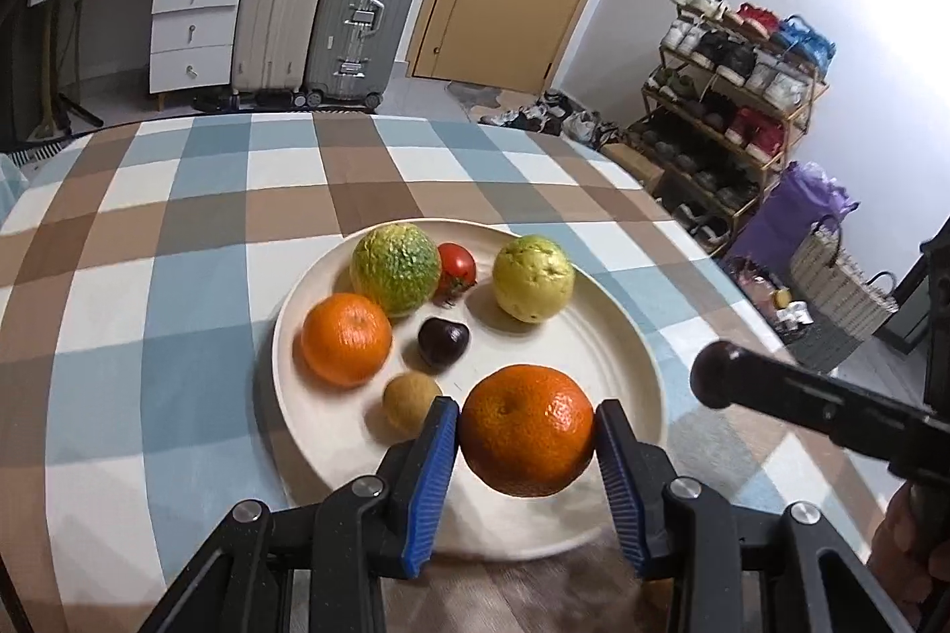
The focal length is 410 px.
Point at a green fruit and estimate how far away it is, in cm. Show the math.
Pixel: (397, 260)
Edges: (361, 239), (432, 294)
Span in the image = √((432 - 361)² + (294 - 239)²) = 90 px
Real span ≈ 4.6 cm
Distance = focal length × real span / span in the image = 410 × 4.6 / 90 = 21.0 cm
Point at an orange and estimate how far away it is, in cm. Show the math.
Pixel: (528, 418)
Edges: (459, 430), (593, 430)
Span in the image = 593 - 459 = 134 px
Real span ≈ 3.8 cm
Distance = focal length × real span / span in the image = 410 × 3.8 / 134 = 11.6 cm
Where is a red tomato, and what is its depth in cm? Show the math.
Pixel: (456, 264)
Edges: (456, 298), (457, 244)
Span in the image = √((457 - 456)² + (298 - 244)²) = 54 px
Real span ≈ 3.1 cm
Distance = focal length × real span / span in the image = 410 × 3.1 / 54 = 23.5 cm
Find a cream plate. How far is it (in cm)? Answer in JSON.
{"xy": [341, 430], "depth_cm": 16.0}
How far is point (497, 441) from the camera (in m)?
0.106
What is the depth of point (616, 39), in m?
2.003
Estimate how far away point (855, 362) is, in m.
1.535
